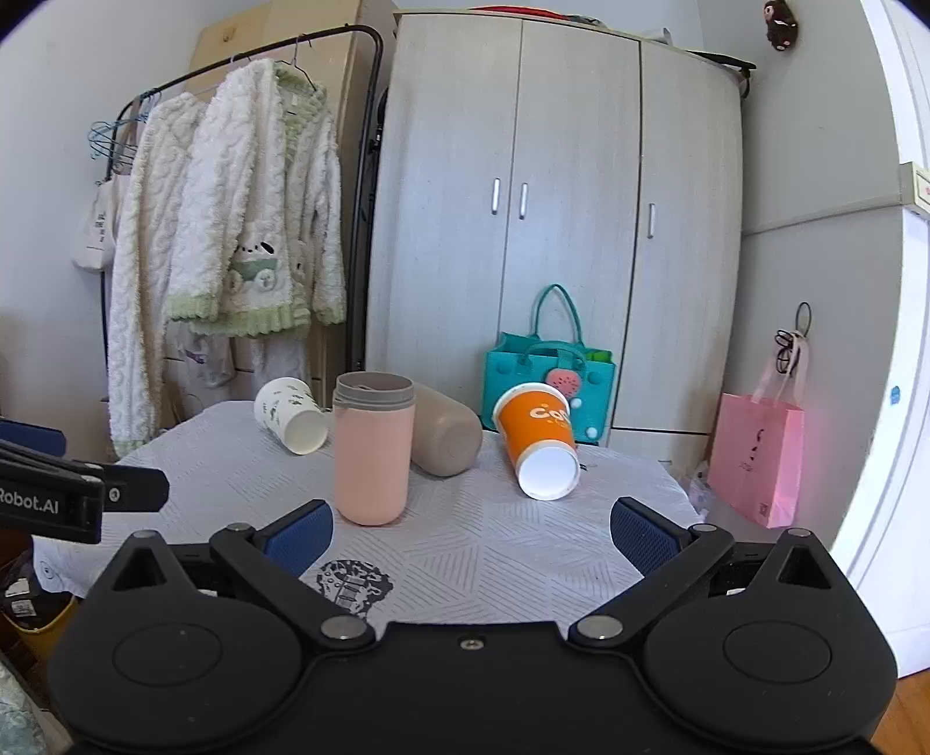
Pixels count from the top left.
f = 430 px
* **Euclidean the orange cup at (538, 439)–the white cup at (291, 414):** 9.8 in
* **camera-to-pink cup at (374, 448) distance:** 12.0 in
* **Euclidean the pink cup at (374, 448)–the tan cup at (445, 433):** 4.4 in
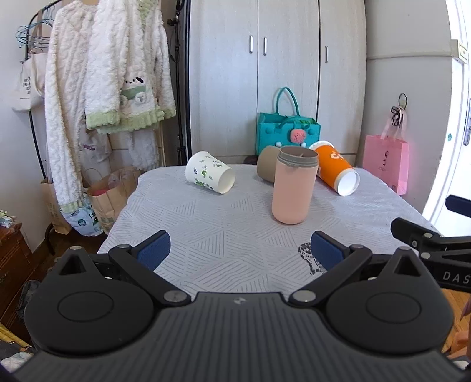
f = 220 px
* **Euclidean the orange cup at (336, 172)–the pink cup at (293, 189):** 6.8 in
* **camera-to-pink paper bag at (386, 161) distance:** 36.4 in
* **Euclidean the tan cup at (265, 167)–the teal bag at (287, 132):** 22.1 in
